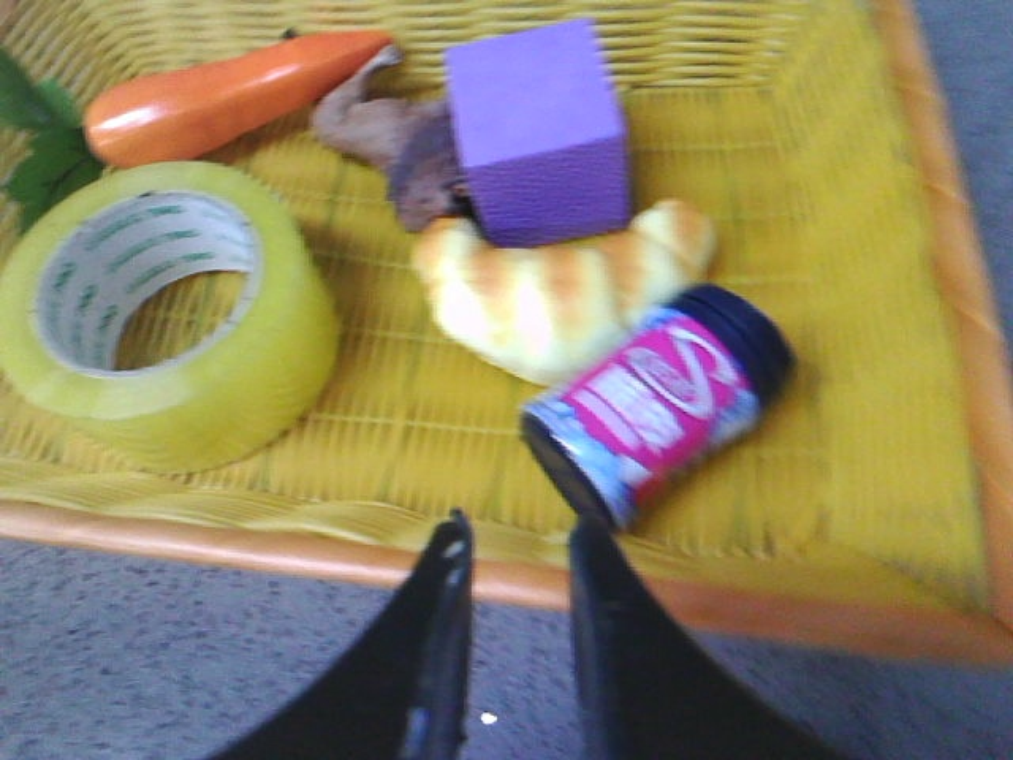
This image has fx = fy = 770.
Suppose a robot must pull the tape, not push it, so it lines up with the image centre. Which side of the tape should the gripper hold, left or right?
right
One statement says the tape is right of the image centre; another says it is left. Which should be rejected, the second or the first?
the first
If this photo were printed as a transparency, would the yellow basket at pixel (x=852, y=526) appear on the left or right when viewed face-up?
right
